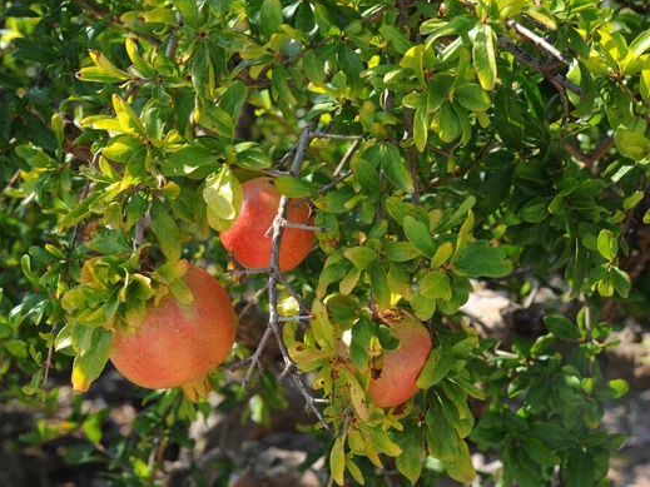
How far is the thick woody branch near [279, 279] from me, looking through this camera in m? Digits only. 0.815
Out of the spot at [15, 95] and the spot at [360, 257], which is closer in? spot at [360, 257]
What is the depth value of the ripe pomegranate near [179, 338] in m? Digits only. 0.863
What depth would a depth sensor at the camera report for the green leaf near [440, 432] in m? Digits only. 0.903
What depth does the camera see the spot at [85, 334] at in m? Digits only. 0.833
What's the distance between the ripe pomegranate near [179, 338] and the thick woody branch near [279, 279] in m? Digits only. 0.088
